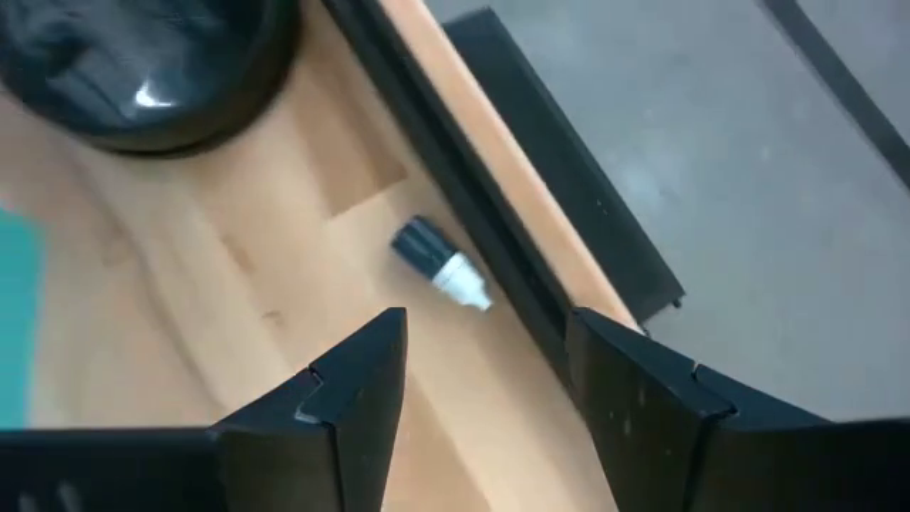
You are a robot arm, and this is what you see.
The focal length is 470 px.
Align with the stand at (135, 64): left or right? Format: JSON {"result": "left"}
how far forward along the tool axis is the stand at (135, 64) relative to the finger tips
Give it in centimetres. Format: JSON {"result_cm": 10.7}
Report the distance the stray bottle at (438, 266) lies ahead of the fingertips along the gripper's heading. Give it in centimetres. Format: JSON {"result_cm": 8.5}
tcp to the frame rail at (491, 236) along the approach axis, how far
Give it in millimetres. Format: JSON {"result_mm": 90}
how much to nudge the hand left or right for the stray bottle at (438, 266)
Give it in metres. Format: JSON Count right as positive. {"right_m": -0.017}
